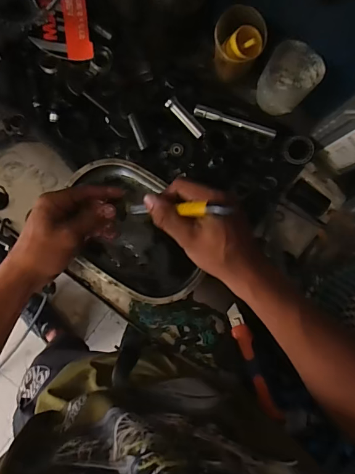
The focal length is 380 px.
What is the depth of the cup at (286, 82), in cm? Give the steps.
Edge pixels: (313, 50), (259, 106)
True span ≈ 11.0 cm
Span in the image = sqrt((313 - 259)^2 + (106 - 50)^2) = 78 px
Distance from the camera = focal length * true span / span in the image = 380 * 11.0 / 78 = 53.6 cm
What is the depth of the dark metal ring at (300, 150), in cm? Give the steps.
Edge pixels: (282, 150), (314, 150)
True span ≈ 4.9 cm
Span in the image = 314 - 282 = 32 px
Distance from the camera = focal length * true span / span in the image = 380 * 4.9 / 32 = 58.2 cm
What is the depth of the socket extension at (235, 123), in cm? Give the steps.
Edge pixels: (193, 109), (276, 133)
True span ≈ 12.8 cm
Span in the image = sqrt((276 - 193)^2 + (133 - 109)^2) = 86 px
Distance from the camera = focal length * true span / span in the image = 380 * 12.8 / 86 = 56.6 cm
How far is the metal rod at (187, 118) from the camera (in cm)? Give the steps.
Edge pixels: (167, 99), (202, 136)
True span ≈ 7.3 cm
Span in the image = sqrt((202 - 167)^2 + (136 - 99)^2) = 51 px
Distance from the camera = focal length * true span / span in the image = 380 * 7.3 / 51 = 54.4 cm
